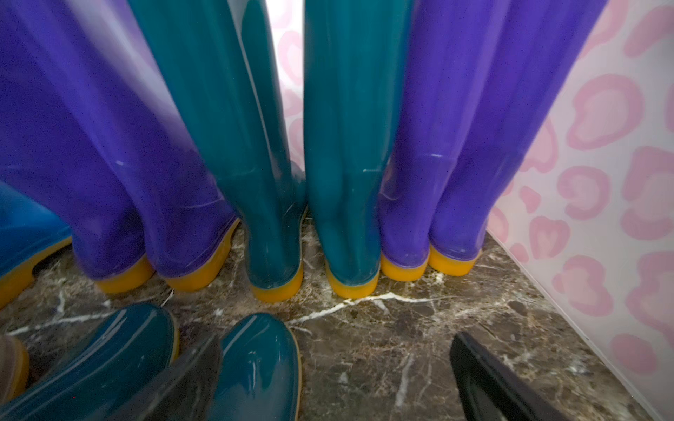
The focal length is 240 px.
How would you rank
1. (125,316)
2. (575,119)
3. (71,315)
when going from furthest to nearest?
1. (575,119)
2. (71,315)
3. (125,316)

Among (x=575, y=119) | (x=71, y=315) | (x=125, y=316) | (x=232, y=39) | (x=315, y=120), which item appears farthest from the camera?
(x=575, y=119)

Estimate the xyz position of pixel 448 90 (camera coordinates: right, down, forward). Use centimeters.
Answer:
(6.8, -6.7, 13.9)

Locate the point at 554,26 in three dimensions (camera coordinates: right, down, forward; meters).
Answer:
(0.124, -0.097, 0.132)

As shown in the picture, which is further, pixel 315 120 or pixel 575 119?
pixel 575 119

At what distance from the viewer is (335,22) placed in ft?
0.36

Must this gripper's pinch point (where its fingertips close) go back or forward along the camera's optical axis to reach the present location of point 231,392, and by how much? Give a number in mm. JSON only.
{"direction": "forward", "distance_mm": 59}

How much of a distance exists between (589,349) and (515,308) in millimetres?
59

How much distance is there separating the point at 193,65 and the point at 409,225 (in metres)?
0.19

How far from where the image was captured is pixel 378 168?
157 mm

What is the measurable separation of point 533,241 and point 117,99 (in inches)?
18.91

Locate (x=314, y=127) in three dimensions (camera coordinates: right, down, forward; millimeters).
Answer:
(-15, -61, 183)

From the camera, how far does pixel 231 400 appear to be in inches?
5.95

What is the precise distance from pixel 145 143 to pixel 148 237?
0.311 ft

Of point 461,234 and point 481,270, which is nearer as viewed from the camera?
point 461,234

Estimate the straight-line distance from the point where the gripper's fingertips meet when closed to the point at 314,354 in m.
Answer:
0.14

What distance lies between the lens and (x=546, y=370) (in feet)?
0.67

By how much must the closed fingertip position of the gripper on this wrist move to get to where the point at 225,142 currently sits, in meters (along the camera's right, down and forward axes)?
(-0.063, -0.088, 0.040)

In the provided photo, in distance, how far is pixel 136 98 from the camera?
0.524ft

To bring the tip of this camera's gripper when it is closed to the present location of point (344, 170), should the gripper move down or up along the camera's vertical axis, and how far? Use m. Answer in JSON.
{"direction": "up", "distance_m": 0.077}

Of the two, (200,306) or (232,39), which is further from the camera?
(200,306)

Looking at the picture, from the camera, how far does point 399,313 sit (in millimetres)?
245

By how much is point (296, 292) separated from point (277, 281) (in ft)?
0.13

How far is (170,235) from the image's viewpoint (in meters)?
0.22

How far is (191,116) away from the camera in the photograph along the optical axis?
123 millimetres

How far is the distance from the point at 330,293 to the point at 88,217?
0.776 ft

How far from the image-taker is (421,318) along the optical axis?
0.24m
